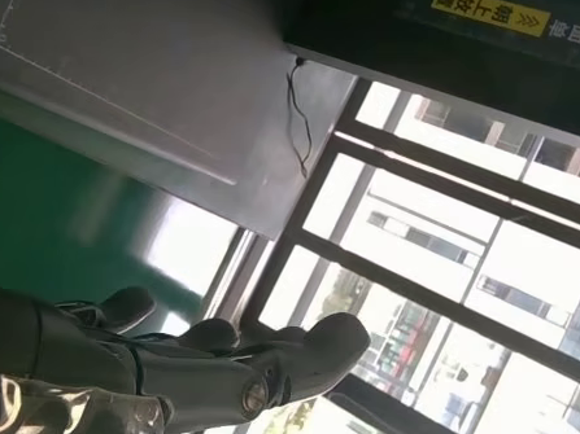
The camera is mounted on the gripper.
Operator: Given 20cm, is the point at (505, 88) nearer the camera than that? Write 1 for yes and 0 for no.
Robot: 0
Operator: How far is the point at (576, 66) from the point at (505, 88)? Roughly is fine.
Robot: The point at (505, 88) lies at a distance from the point at (576, 66) of about 5cm.
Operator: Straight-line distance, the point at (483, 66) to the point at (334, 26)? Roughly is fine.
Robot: The estimated distance from the point at (334, 26) to the point at (483, 66) is 13cm.
